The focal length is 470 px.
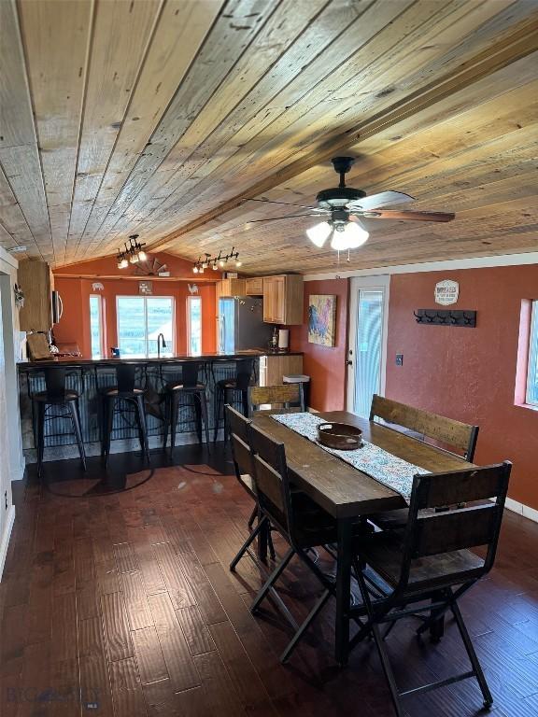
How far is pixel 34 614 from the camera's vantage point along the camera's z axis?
2436 millimetres

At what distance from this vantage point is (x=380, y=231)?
146 inches

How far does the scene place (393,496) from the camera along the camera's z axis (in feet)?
6.60

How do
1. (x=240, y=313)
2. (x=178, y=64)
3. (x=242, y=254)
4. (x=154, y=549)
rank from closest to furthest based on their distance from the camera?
(x=178, y=64) → (x=154, y=549) → (x=242, y=254) → (x=240, y=313)

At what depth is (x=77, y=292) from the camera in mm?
7859

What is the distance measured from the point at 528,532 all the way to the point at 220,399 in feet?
10.5

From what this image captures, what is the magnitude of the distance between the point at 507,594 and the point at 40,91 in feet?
10.2

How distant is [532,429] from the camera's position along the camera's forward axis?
3.54 meters

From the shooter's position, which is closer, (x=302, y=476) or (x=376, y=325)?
(x=302, y=476)

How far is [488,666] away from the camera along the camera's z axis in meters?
2.12

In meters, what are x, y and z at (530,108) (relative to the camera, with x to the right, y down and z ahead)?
(0.91, -0.87, 1.65)

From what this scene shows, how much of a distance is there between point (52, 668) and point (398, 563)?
1579 millimetres

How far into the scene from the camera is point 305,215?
7.79 ft

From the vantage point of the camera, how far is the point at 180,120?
5.18 ft

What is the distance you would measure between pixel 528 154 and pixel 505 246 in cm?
162

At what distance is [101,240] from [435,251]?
3257 millimetres

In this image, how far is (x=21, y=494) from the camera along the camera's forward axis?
389 centimetres

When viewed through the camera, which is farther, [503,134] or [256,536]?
[256,536]

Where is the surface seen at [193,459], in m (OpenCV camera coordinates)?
(-0.76, 1.02, 4.77)

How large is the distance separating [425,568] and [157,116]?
1.98 meters

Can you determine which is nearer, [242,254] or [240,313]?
[242,254]

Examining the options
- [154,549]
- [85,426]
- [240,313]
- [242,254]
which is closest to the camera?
[154,549]

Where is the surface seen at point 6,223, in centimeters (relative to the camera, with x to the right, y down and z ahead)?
(-148, -76, 266)
